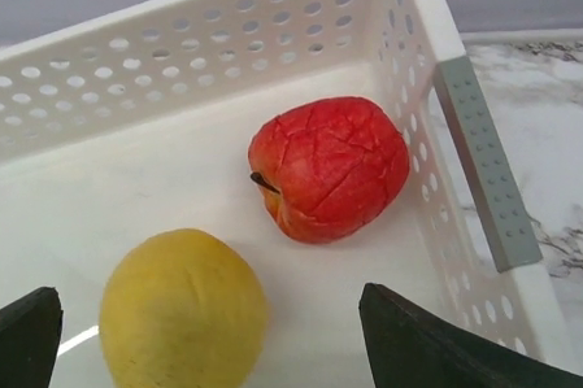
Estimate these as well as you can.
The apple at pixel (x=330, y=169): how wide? 6.5 cm
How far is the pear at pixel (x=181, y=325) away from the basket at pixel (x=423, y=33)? 14.8 cm
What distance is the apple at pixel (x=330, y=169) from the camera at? 21.0 cm
